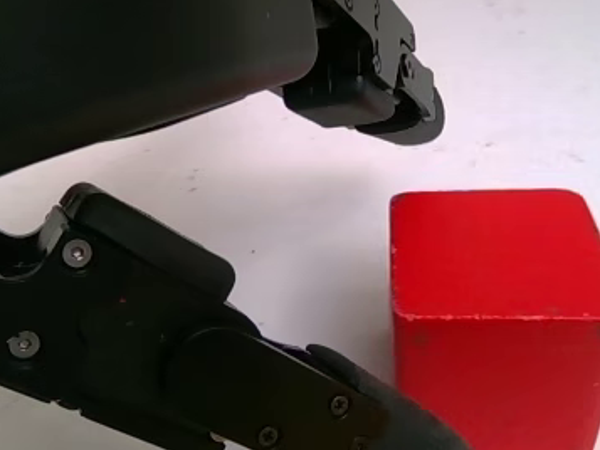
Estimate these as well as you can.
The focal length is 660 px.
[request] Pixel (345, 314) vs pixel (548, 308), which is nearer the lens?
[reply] pixel (548, 308)
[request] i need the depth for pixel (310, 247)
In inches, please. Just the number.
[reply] 9.5
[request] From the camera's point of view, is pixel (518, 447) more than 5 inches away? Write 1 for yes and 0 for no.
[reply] 1
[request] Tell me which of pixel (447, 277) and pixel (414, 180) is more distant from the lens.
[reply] pixel (414, 180)
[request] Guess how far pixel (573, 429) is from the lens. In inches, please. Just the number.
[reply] 6.4
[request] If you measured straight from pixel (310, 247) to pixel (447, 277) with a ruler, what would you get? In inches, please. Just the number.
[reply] 3.7
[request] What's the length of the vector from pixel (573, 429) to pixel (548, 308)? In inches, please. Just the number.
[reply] 1.6
